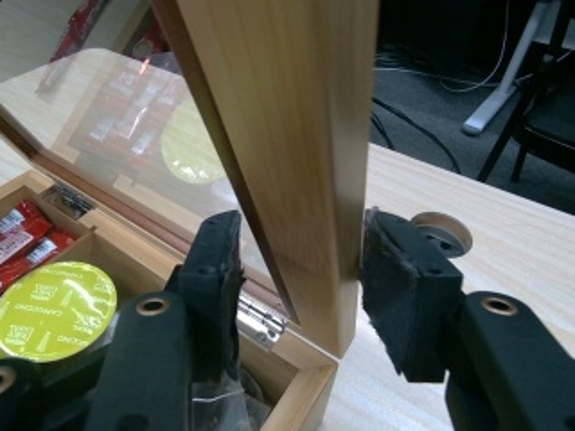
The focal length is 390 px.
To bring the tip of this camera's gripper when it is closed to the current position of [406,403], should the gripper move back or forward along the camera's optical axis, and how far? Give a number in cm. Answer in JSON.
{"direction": "forward", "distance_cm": 11.5}

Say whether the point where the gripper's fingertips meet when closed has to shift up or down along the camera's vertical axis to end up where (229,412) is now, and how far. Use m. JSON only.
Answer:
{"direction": "down", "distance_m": 0.076}

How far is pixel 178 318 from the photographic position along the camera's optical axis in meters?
0.063

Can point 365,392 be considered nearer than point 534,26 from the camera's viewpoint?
Yes

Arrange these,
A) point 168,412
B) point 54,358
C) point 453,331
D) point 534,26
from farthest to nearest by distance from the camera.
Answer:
point 534,26 > point 54,358 > point 453,331 > point 168,412

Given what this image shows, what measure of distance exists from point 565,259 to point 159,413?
0.347m

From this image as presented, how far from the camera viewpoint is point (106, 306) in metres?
0.184

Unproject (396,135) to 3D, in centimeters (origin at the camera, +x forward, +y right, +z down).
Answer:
(154.1, 42.0, -31.1)

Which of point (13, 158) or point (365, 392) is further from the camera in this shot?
point (13, 158)

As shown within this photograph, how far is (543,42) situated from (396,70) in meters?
0.593

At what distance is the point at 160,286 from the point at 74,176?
0.097 metres

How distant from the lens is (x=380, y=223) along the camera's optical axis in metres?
0.092

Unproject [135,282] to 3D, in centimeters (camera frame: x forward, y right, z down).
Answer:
(21.4, -8.5, 3.8)

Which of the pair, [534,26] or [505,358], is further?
[534,26]

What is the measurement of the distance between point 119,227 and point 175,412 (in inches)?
7.37

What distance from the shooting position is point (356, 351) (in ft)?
0.817

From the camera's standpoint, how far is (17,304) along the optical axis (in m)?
0.176

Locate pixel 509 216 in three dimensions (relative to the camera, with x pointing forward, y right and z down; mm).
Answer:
(340, 188, 1)

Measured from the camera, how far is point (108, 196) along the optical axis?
0.236 metres

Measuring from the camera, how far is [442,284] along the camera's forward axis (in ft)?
0.234

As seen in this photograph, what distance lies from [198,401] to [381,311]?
10.4cm

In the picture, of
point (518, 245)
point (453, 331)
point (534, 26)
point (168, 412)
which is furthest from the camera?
point (534, 26)

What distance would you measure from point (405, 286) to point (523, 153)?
52.16 inches

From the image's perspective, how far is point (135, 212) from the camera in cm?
21.8

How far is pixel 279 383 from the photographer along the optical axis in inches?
7.12

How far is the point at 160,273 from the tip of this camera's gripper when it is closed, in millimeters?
107

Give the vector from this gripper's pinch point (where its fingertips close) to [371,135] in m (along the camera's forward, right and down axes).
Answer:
(1.428, 0.320, -0.318)
